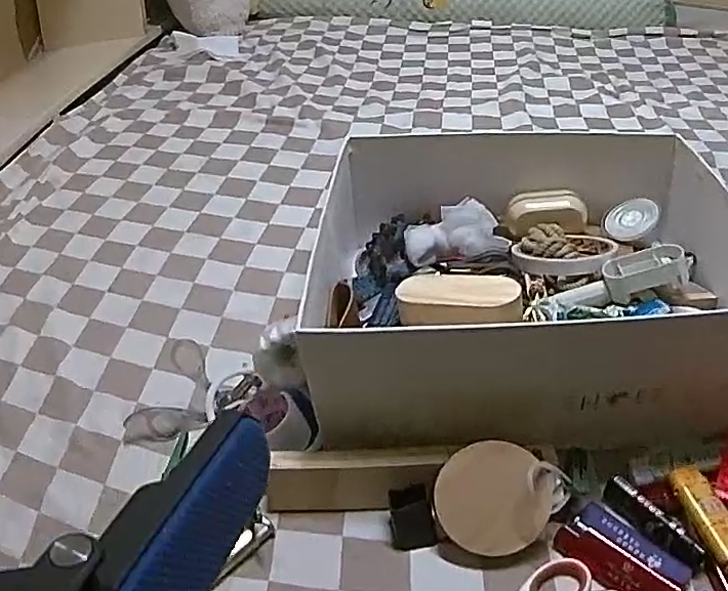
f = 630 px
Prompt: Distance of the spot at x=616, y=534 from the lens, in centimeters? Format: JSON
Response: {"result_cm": 32.5}

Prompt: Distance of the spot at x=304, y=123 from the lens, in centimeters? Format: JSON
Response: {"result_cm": 80.3}

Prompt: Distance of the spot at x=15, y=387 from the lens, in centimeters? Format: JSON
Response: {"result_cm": 43.5}

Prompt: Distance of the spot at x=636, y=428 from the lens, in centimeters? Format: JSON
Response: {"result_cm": 37.0}

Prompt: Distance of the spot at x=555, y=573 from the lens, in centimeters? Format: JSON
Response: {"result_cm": 31.7}

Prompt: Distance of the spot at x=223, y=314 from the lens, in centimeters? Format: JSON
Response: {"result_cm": 52.1}

